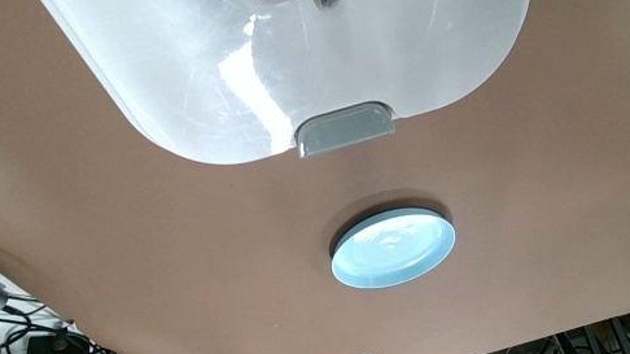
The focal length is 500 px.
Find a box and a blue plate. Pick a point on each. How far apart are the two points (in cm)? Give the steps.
Box: at (163, 75), depth ≈ 26.1 cm
Blue plate: at (393, 248), depth ≈ 73.6 cm
Gap in the image plane ≈ 18.7 cm
Depth gap = 73.6 - 26.1 = 47.5 cm
Total distance = √(gap in the image plane² + depth gap²) = √(18.7² + 47.5²) = 51.0 cm
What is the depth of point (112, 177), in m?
0.51
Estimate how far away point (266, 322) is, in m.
0.85
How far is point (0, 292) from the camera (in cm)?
62.1
